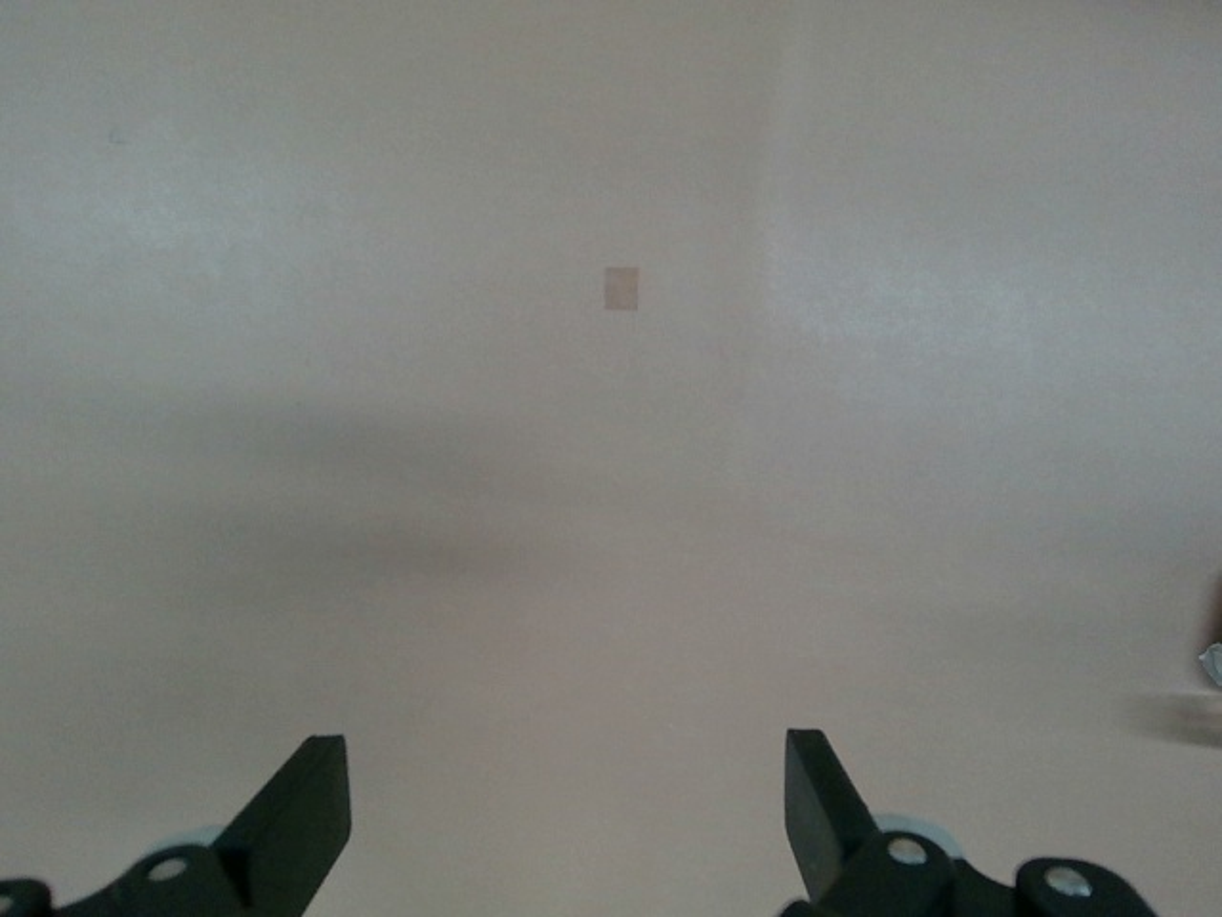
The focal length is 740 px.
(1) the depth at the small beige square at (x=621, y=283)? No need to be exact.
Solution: About 52 cm
